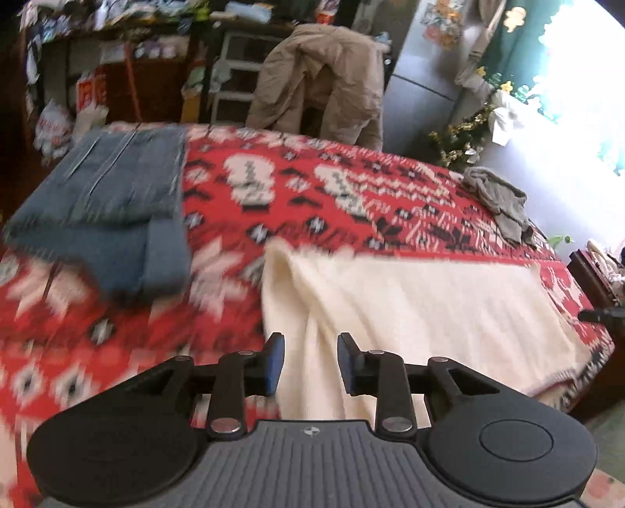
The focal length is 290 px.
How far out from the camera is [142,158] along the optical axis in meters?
0.269

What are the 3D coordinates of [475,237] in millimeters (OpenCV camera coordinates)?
(267, -58, 420)

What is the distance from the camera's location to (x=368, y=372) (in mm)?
97

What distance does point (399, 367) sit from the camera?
0.091 metres

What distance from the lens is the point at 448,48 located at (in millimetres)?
1160

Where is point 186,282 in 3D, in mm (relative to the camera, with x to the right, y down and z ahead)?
(-89, 7, 192)

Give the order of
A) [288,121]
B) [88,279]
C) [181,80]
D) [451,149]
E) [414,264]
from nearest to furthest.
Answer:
[88,279]
[414,264]
[288,121]
[181,80]
[451,149]

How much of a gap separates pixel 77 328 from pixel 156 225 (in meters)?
0.107

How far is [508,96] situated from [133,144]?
1.583 metres

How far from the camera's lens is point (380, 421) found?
0.202 feet

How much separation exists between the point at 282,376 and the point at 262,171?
11.13 inches

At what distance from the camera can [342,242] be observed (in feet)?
1.011

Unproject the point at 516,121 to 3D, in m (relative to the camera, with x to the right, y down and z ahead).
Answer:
(1.071, -0.791, 1.092)

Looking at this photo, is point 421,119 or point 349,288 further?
point 421,119

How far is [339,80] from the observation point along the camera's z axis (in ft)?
2.955

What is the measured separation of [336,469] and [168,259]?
0.186m

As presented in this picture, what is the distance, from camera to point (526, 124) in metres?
1.052

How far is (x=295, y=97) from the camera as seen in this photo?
3.282 feet

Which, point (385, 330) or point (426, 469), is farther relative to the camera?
point (385, 330)

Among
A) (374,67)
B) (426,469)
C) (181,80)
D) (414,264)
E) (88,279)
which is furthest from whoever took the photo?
(181,80)

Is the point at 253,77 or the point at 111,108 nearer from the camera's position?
the point at 111,108

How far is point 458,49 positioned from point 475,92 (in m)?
0.289

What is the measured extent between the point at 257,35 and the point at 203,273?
1.724m
